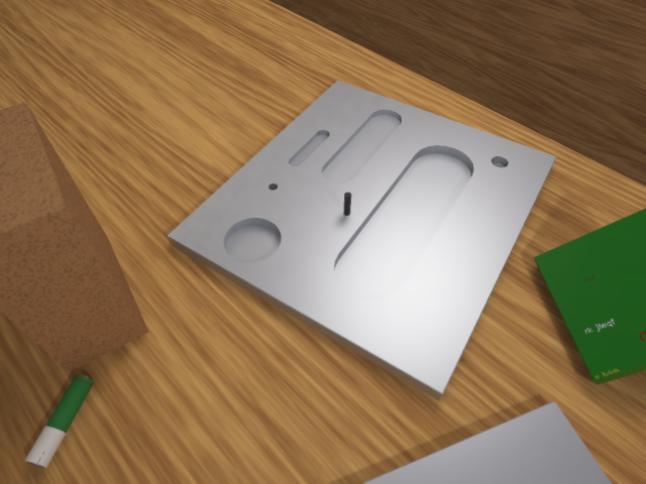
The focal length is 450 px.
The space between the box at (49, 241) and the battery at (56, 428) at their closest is 0.3 in.
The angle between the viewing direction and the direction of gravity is 38°.
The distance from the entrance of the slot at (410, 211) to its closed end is 0.3 in.
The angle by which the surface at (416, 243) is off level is 0°.
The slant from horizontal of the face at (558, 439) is 0°.
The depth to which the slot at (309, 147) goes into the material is 0.2 in.
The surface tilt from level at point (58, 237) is 90°.
